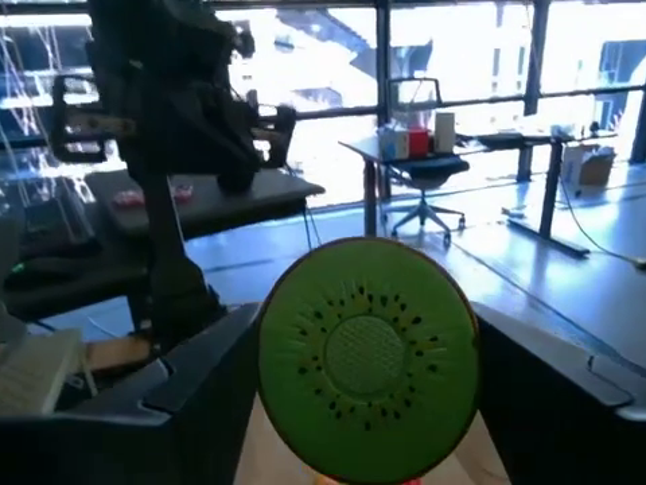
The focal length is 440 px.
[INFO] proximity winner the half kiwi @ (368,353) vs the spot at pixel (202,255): the half kiwi @ (368,353)
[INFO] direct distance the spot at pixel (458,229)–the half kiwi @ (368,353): 3.48 m
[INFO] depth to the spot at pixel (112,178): 1.19 m
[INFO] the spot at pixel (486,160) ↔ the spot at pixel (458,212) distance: 0.81 m
